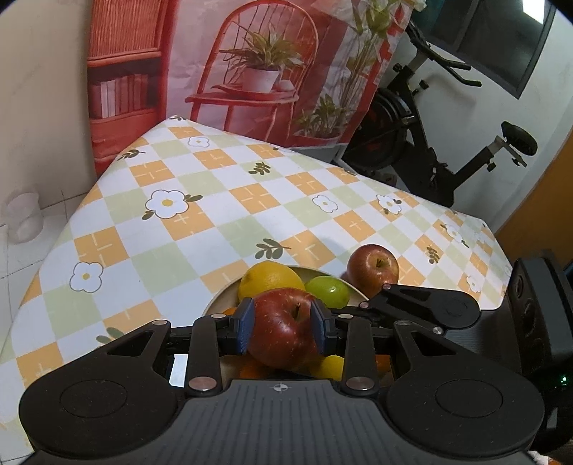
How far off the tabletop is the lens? roughly 0.233m
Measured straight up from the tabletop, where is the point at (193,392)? roughly 0.161m
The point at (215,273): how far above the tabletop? roughly 0.000m
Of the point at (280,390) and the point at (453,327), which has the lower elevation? the point at (453,327)
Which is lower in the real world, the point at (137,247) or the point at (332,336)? the point at (137,247)
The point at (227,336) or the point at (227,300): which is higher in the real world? the point at (227,336)
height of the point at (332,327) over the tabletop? roughly 0.136m
